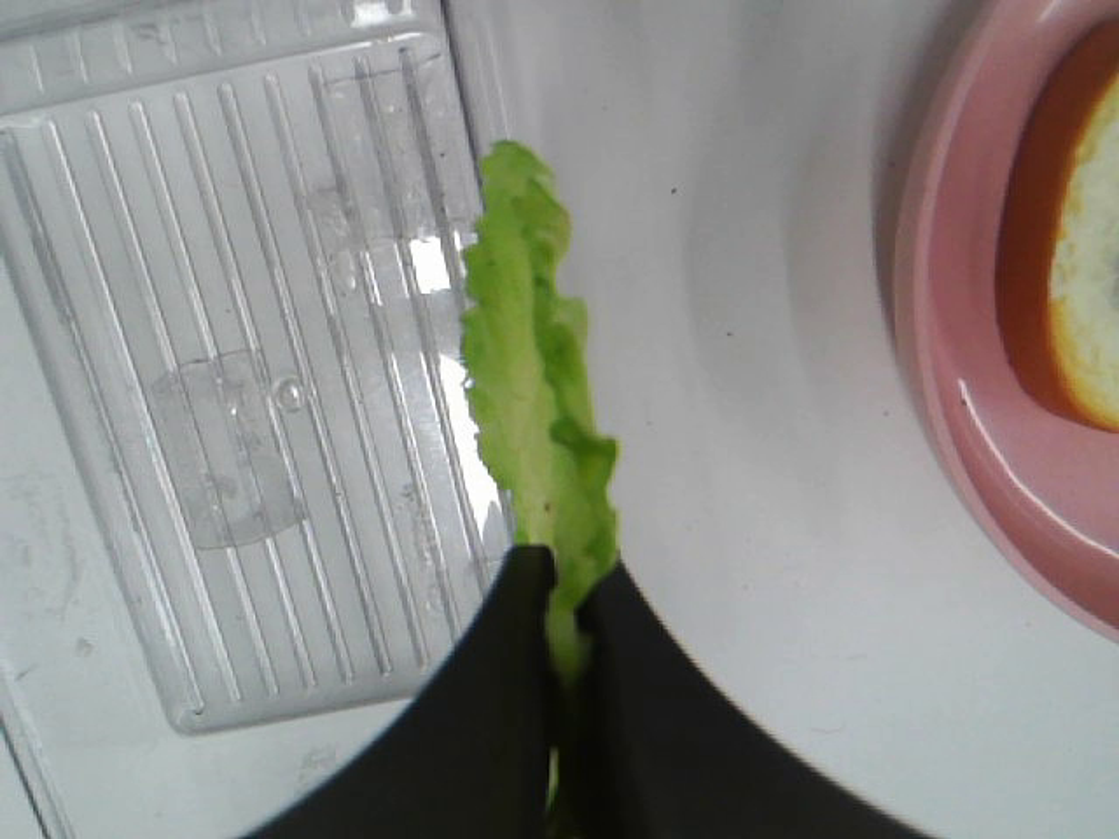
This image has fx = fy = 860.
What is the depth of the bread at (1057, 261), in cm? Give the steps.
True size ≈ 8.1 cm
Endpoints: (1057, 69), (1057, 413)
Size in pixels = 413 - 69 = 344 px
Distance = focal length * true size / size in pixels = 860 * 8.1 / 344 = 20.2 cm
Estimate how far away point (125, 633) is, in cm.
24.1
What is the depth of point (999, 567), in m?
0.24
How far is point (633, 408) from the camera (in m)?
0.23
